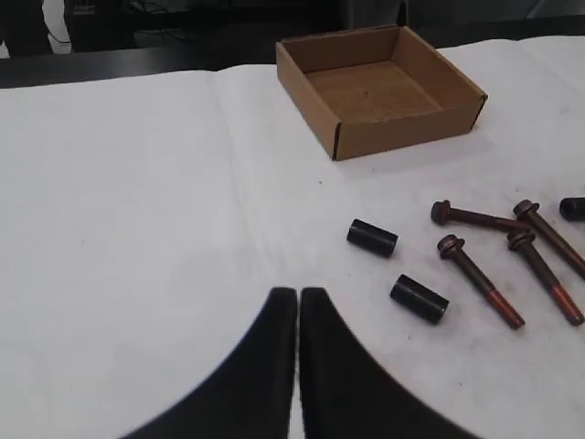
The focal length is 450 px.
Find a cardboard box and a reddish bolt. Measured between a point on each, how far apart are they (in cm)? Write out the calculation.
Cardboard box: pixel (372, 91), depth ≈ 48.7 cm
Reddish bolt: pixel (441, 212), depth ≈ 34.4 cm
Gap in the image plane ≈ 13.0 cm
Depth gap = 48.7 - 34.4 = 14.3 cm
Distance = √(gap in the image plane² + depth gap²) = √(13.0² + 14.3²) = 19.3 cm
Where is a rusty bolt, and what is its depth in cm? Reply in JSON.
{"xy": [525, 210], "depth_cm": 35.1}
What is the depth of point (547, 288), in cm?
31.1
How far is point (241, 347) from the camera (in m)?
0.09
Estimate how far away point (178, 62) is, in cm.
51.4
